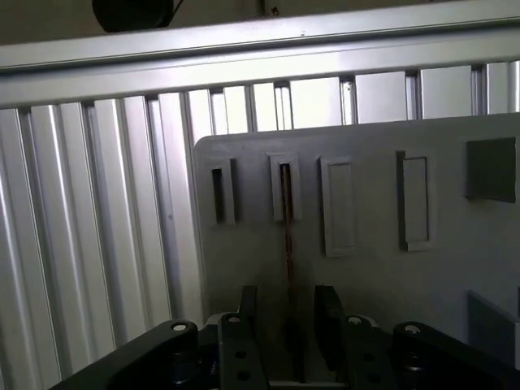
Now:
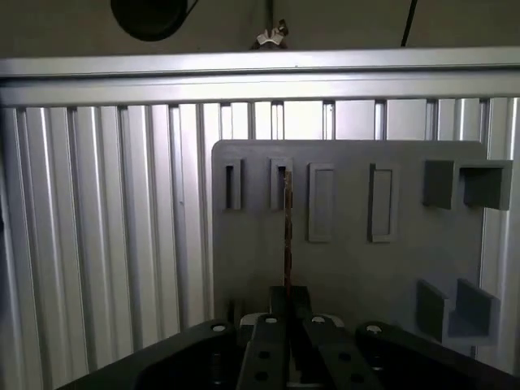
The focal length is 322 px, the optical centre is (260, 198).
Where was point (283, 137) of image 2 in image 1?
[292, 127]
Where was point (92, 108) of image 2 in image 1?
[50, 107]
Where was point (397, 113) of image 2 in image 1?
[435, 86]
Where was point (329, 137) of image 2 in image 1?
[349, 122]
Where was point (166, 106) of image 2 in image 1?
[142, 99]
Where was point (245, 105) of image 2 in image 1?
[242, 89]
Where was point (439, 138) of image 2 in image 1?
[489, 113]
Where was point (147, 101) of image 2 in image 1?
[117, 93]
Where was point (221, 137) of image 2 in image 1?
[213, 133]
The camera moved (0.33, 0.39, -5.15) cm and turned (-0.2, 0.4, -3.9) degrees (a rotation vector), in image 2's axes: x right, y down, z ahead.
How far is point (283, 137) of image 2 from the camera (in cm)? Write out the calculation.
Same point in image 1: (292, 127)
Lens distortion: small
Without the rotation = (292, 127) rotated by (0.2, -0.4, 3.9) degrees = (295, 128)
Parallax in x = 295 - 283 = 12 px
Pixels from centre = 295 - 260 = 35 px
Depth = (focal length * move right - pixels from centre * move ahead) / parallax = (322 * 0.33 - 35 * (-5.15)) / 12 = (106.26 - (-180.25)) / 12 = 286.51 / 12 = 23.9 cm
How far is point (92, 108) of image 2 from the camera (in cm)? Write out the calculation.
Same point in image 1: (50, 107)
Lens distortion: small
Without the rotation = (50, 107) rotated by (0.2, -0.4, 3.9) degrees = (53, 91)
Parallax in x = 53 - 92 = -39 px
Pixels from centre = 53 - 260 = -207 px
Depth = (focal length * move right - pixels from centre * move ahead) / parallax = (322 * 0.33 - (-207) * (-5.15)) / (-39) = (106.26 - 1066.05) / (-39) = -959.79 / (-39) = 24.6 cm
